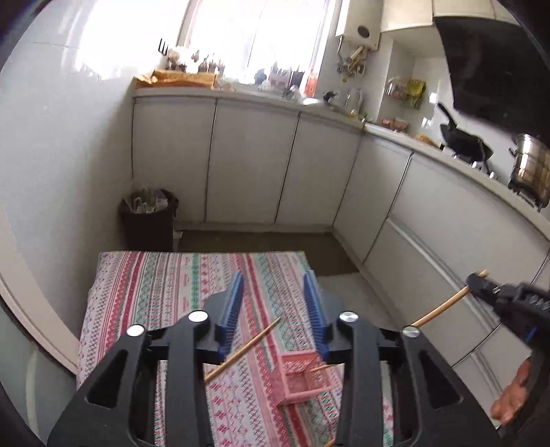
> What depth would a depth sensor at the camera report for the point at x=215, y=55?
42.2 in
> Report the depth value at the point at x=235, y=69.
47.0 in
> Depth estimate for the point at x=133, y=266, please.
17.6 in
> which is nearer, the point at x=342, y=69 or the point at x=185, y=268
the point at x=185, y=268
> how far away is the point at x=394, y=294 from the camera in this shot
32.4 in
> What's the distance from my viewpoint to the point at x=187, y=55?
39.1 in
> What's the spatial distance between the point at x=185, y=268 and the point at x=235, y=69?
55.0 in
